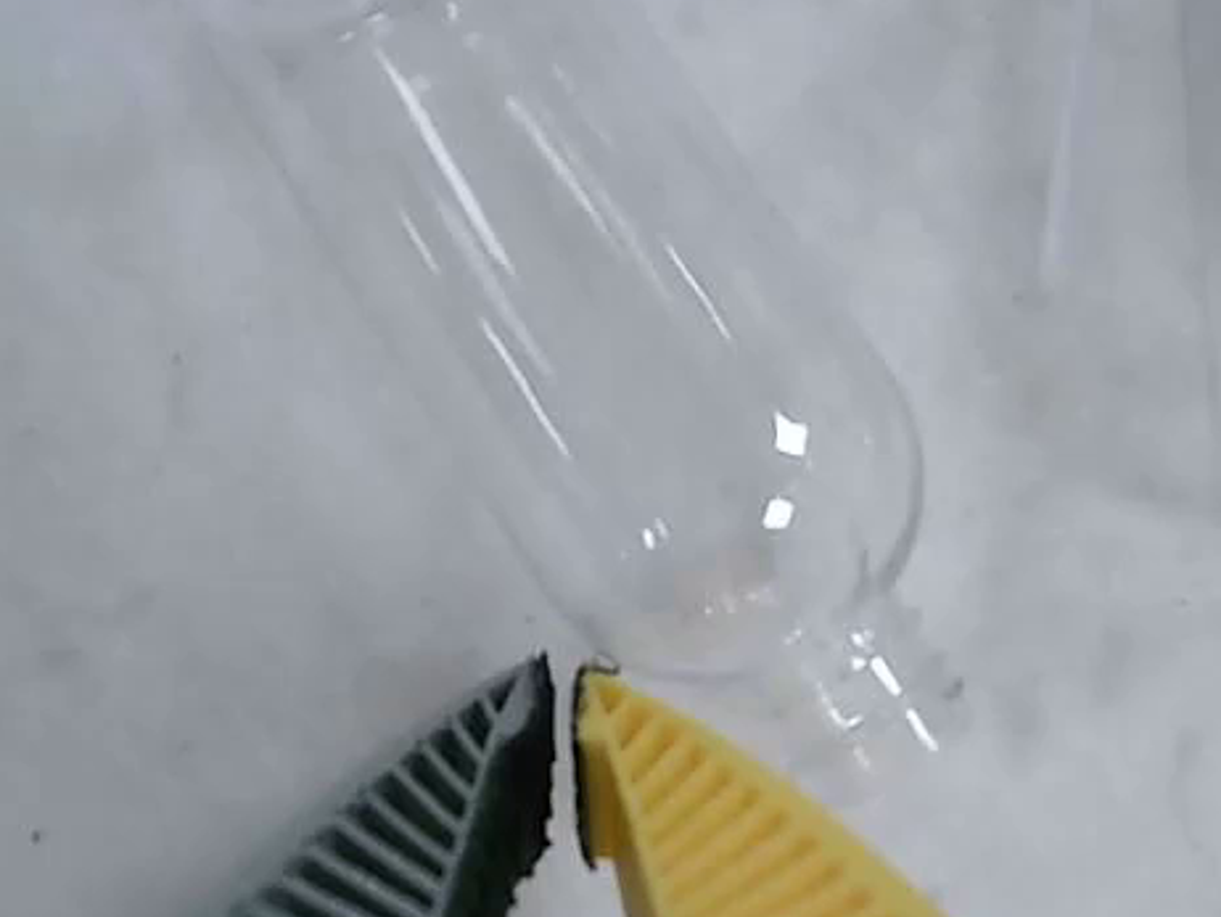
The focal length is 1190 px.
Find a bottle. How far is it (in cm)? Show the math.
Location: (680, 432)
Endpoints: (423, 399), (748, 182)
Span in the image = √((748 − 423)² + (399 − 182)²) = 391 px
Physical span ≈ 5.8 cm
Depth = focal length × physical span ÷ span in the image = 1190 × 5.8 ÷ 391 = 17.7 cm
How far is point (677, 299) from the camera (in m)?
0.174
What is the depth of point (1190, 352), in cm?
17.6
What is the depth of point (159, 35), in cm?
17.7
